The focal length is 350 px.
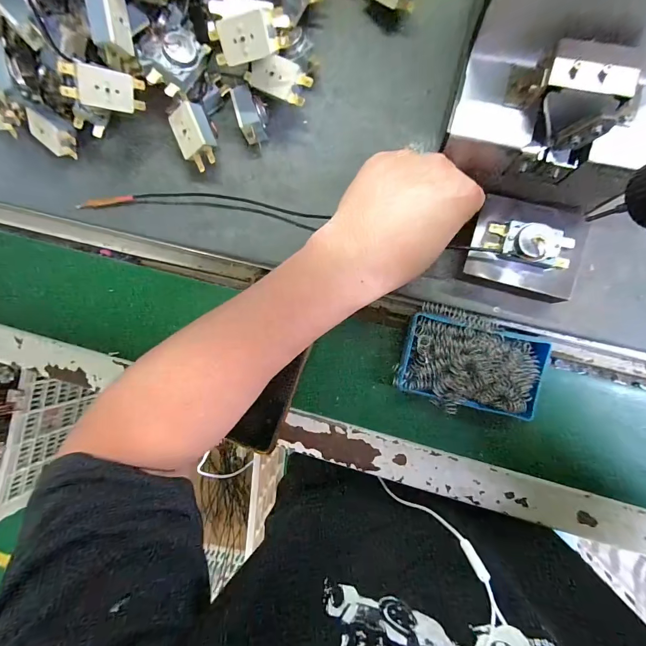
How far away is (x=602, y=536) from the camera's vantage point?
30.5cm

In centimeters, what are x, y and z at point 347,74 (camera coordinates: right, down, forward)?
(2.2, -22.6, 31.7)

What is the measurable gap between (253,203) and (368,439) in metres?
0.24

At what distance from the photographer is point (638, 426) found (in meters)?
0.31

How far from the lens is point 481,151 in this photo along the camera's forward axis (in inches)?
9.84

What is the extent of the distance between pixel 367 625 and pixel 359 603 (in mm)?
17

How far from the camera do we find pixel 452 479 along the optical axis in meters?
0.33

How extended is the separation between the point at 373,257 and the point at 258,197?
0.538 feet

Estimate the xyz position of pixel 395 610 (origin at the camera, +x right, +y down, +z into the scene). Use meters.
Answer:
(0.046, 0.185, 0.224)

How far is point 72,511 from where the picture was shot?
7.45 inches

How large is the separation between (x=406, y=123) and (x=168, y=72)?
199mm

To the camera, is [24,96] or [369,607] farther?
[24,96]

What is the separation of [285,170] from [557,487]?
0.38m

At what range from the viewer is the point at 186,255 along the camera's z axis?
0.36 m

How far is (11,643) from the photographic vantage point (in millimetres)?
151

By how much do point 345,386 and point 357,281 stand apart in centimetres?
16.1

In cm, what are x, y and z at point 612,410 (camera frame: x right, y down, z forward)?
(26.5, 8.1, 32.0)

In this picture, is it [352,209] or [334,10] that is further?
[334,10]

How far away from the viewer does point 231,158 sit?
12.84 inches

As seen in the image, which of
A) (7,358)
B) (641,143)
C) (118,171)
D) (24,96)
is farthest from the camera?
(7,358)

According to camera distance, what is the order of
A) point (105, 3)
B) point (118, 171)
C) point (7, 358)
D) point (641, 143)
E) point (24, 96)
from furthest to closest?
point (7, 358)
point (118, 171)
point (24, 96)
point (105, 3)
point (641, 143)

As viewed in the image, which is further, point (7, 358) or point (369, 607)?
point (7, 358)

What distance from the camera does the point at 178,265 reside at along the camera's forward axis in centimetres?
36.6
